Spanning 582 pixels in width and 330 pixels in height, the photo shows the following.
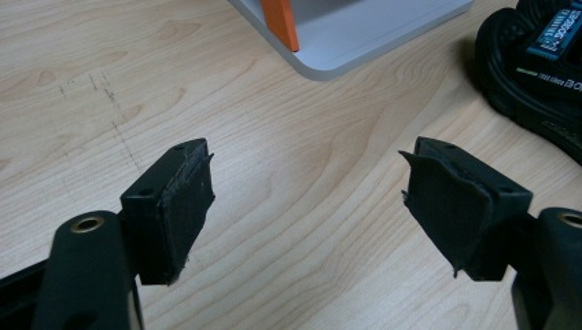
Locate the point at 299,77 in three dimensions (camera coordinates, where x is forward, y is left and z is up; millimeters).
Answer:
(247, -7, 72)

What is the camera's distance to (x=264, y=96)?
232 millimetres

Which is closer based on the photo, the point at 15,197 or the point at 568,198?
the point at 15,197

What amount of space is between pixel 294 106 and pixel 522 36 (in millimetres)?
200

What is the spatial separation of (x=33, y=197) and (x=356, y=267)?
7.67 inches

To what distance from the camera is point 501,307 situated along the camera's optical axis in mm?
175

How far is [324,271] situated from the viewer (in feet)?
0.570

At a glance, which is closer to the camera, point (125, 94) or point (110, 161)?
point (110, 161)

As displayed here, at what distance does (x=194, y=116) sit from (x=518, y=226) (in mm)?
197

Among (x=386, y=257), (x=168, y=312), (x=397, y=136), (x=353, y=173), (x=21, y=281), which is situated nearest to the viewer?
(x=21, y=281)

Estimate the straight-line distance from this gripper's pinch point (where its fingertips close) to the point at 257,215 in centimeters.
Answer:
8.9

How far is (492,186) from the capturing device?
0.074 meters

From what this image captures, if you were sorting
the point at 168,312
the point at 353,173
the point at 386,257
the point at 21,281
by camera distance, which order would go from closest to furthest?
the point at 21,281, the point at 168,312, the point at 386,257, the point at 353,173

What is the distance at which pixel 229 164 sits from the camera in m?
0.200

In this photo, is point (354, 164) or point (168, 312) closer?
point (168, 312)

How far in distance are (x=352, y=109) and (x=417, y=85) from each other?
0.232 feet

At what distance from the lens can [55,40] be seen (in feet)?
0.769

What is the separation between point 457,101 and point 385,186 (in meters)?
0.117

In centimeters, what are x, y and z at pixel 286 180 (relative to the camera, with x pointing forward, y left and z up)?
(19.9, 0.3, -1.0)

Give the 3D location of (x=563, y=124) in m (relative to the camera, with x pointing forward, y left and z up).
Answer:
(0.228, -0.210, 0.031)

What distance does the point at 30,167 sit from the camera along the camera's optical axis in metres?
0.183

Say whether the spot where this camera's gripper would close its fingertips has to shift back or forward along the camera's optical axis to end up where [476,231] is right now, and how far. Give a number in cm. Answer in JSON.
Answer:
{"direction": "back", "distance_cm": 3.2}

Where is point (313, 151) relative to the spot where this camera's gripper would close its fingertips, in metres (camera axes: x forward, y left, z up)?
(0.105, -0.011, 0.005)

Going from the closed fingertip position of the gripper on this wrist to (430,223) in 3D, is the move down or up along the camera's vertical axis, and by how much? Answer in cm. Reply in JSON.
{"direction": "down", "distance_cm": 2.3}

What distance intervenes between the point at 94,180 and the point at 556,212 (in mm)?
217

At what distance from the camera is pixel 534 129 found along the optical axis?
24.4cm

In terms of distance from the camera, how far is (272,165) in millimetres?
203
